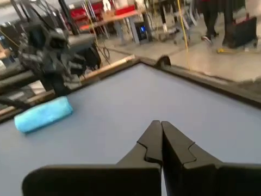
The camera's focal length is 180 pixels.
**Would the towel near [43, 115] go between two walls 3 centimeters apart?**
No

